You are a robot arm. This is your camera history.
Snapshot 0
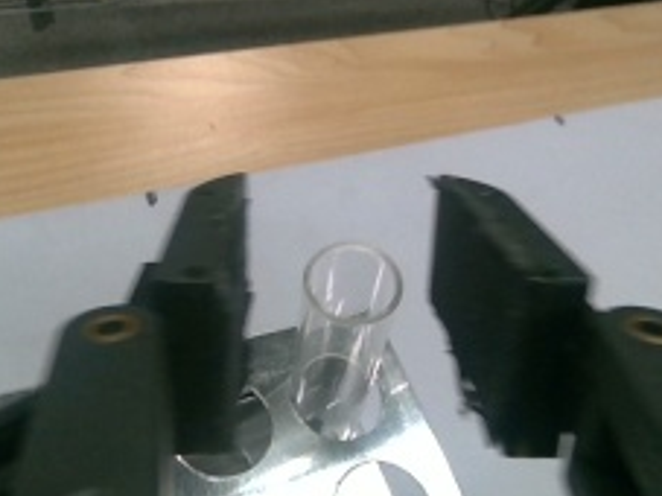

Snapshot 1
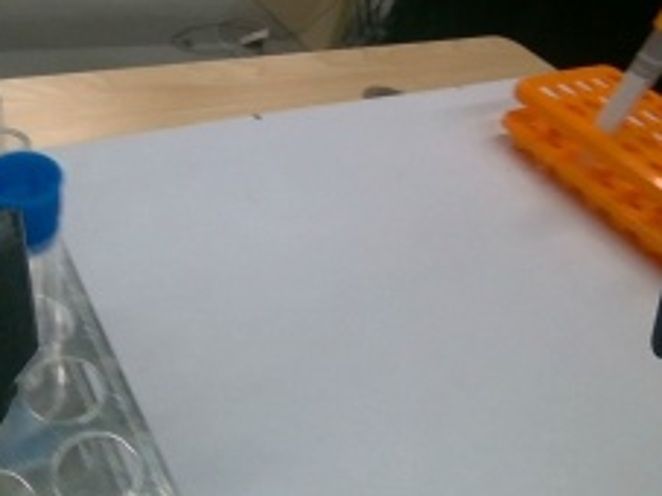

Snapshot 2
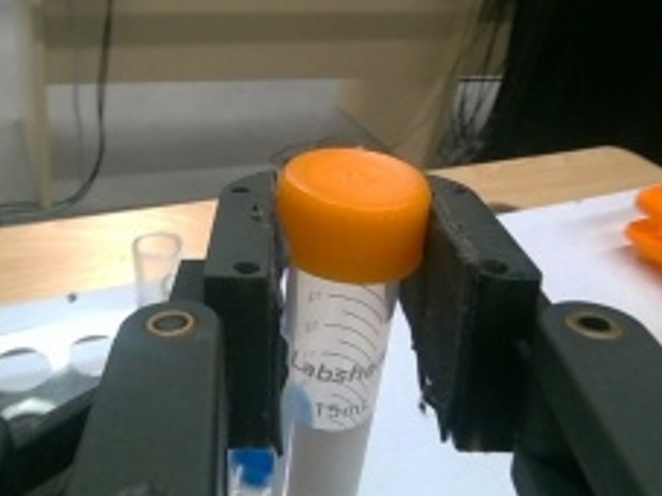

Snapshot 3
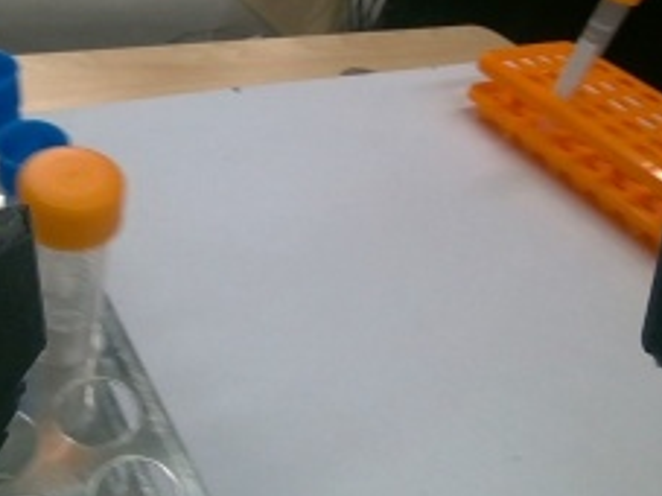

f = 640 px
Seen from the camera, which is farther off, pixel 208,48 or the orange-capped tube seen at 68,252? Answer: pixel 208,48
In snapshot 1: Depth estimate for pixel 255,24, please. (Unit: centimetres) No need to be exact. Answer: 208 cm
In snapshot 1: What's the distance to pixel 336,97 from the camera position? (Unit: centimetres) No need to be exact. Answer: 50 cm
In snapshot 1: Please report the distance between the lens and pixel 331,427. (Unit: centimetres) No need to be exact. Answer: 26 cm
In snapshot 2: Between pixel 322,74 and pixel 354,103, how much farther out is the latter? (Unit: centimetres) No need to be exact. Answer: 59 cm
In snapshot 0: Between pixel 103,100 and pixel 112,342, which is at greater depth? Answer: pixel 103,100
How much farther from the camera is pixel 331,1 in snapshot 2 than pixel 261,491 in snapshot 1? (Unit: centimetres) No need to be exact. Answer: 138 cm
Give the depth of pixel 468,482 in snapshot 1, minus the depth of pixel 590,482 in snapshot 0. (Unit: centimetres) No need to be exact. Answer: 18 cm
